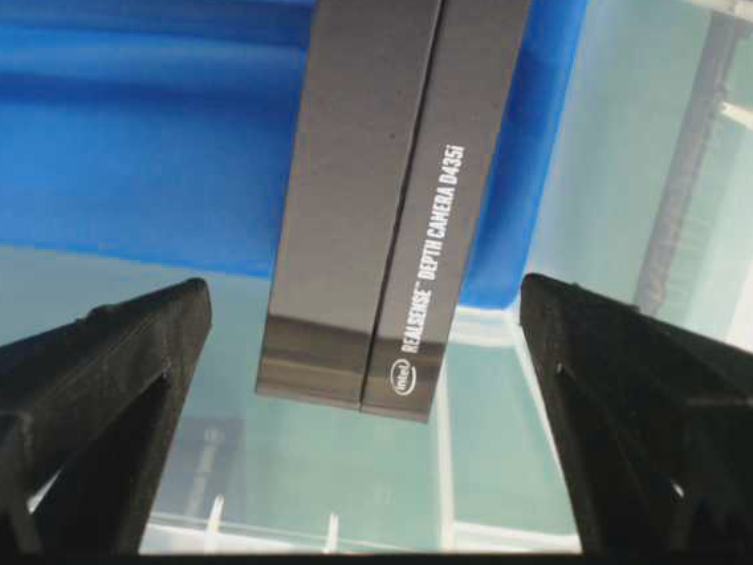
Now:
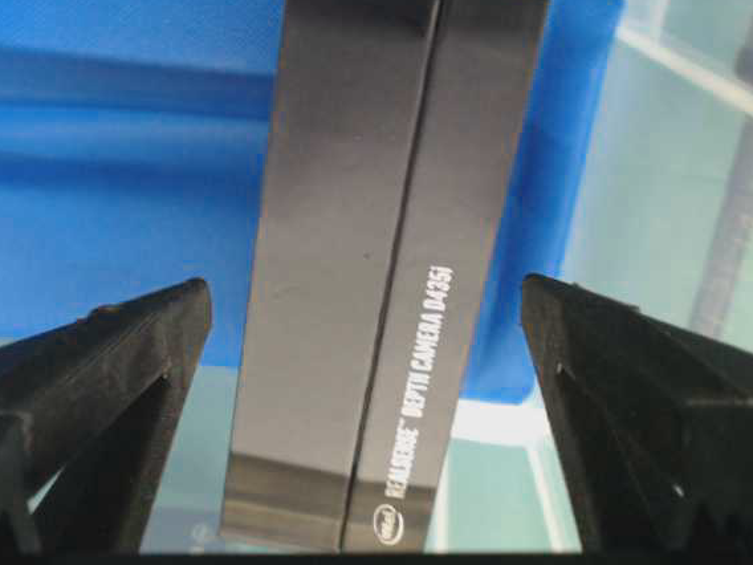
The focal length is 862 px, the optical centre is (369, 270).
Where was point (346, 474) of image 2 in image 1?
[368, 332]
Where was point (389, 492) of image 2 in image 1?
[404, 348]
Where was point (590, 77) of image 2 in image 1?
[574, 5]
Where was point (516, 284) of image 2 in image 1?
[506, 194]
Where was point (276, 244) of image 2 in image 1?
[314, 125]
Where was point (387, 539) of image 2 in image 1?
[402, 390]
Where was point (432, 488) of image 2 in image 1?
[442, 344]
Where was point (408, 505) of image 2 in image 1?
[421, 360]
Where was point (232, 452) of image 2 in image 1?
[271, 315]
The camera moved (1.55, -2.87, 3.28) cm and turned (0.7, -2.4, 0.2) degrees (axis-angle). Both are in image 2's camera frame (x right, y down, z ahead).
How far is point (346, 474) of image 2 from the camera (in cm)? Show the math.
Same point in image 1: (368, 332)
Lens distortion: small
Corrected for the turn = (368, 332) rotated by (-0.7, 2.4, -0.2) degrees = (404, 343)
Disparity in y = 343 − 474 = -131 px
Pixels from centre = 343 − 270 = 73 px
Depth = (focal length × move down − pixels from centre × move ahead) ÷ disparity = (862 × (-2.87) − 73 × 3.28) ÷ (-131) = (-2473.94 − 239.44) ÷ (-131) = -2713.38 ÷ (-131) = 20.7 cm
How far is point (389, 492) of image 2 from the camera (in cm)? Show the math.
Same point in image 1: (404, 348)
Lens distortion: small
Corrected for the turn = (404, 348) rotated by (-0.7, 2.4, -0.2) degrees = (441, 359)
Disparity in y = 359 − 492 = -133 px
Pixels from centre = 359 − 270 = 89 px
Depth = (focal length × move down − pixels from centre × move ahead) ÷ disparity = (862 × (-2.87) − 89 × 3.28) ÷ (-133) = (-2473.94 − 291.92) ÷ (-133) = -2765.86 ÷ (-133) = 20.8 cm
